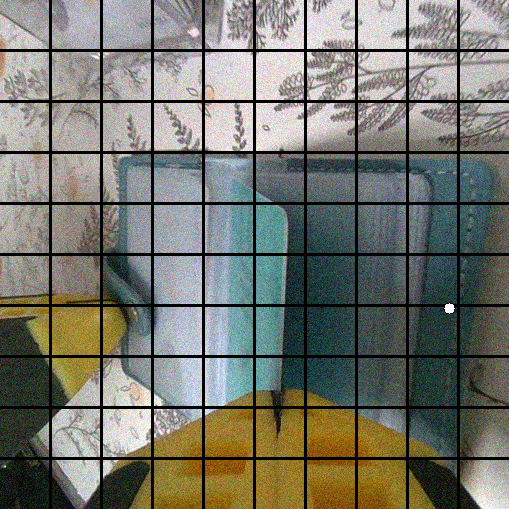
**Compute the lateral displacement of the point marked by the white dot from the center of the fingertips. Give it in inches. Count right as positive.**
1.5

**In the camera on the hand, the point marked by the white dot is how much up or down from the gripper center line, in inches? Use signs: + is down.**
-0.8

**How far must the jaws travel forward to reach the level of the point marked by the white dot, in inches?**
0.4

